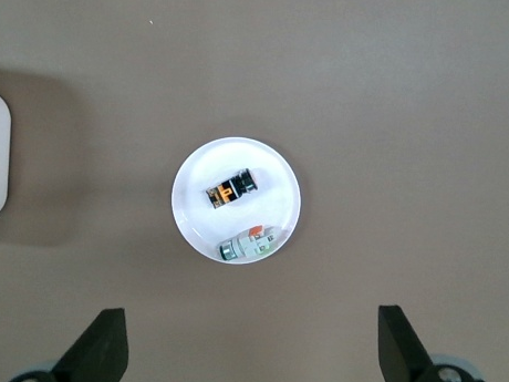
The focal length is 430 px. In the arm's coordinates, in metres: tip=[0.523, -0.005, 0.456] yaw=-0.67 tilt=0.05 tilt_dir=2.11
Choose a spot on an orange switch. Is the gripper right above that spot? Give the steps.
Orange switch: at (230, 191)
Spot straight below the gripper: (285, 170)
Error right in the image ≈ -0.075 m
Error up in the image ≈ -0.025 m
Image right, in the arm's axes = (cos(yaw), sin(yaw)) = (cos(-0.67), sin(-0.67)) = (0.784, -0.621)
Image up, in the arm's axes = (-sin(yaw), cos(yaw)) = (0.621, 0.784)
Move = error right × image right + error up × image up = -0.075 × (0.784, -0.621) + (-0.025) × (0.621, 0.784) = (-0.074, 0.027) m
Goal = tip + move = (0.523, -0.005) + (-0.074, 0.027) = (0.449, 0.022) m
Distance to move = √((-0.074)² + 0.027²) = 0.079 m
Lined up (within 0.02 m)? 0.079 ≥ 0.02, so no
